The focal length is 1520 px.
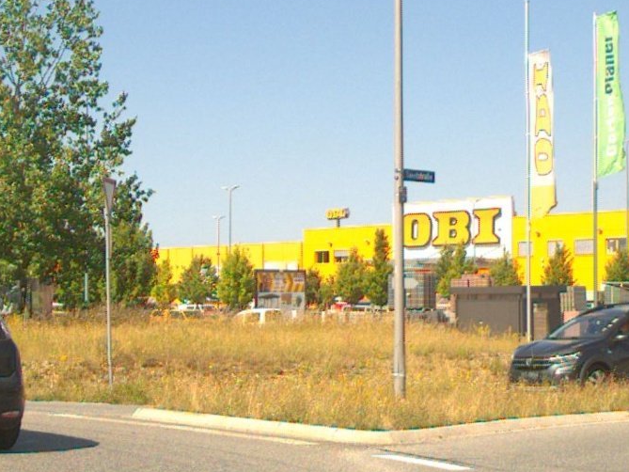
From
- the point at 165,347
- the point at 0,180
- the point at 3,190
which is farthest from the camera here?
the point at 0,180

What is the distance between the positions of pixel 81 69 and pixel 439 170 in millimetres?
22774

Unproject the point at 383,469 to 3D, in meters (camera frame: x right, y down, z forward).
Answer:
(0.59, 1.92, 13.05)

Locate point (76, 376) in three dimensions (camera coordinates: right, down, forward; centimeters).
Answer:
(-451, 254, 2883)

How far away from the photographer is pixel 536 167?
4167cm

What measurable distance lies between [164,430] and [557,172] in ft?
83.8

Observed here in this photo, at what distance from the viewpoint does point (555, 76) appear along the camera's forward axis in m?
41.1

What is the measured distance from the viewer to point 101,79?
41.7 m

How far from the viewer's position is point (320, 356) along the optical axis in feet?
105

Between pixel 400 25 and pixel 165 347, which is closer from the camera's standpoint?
pixel 400 25

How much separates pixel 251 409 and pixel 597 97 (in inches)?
1078

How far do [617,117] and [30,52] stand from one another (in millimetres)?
16503

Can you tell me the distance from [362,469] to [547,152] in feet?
96.0

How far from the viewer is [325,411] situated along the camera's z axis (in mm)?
17823

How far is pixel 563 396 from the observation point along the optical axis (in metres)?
21.1

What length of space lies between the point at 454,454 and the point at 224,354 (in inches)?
655

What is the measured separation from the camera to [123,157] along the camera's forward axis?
41078 millimetres

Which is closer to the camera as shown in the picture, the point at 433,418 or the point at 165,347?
the point at 433,418

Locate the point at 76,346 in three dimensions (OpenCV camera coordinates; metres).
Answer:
(-4.74, 2.10, 30.22)

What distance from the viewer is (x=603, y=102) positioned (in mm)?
43735

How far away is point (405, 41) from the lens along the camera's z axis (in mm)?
20461

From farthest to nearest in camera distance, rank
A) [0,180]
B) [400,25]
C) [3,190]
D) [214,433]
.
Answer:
[0,180] > [3,190] > [400,25] > [214,433]

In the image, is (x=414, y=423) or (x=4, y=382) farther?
(x=414, y=423)
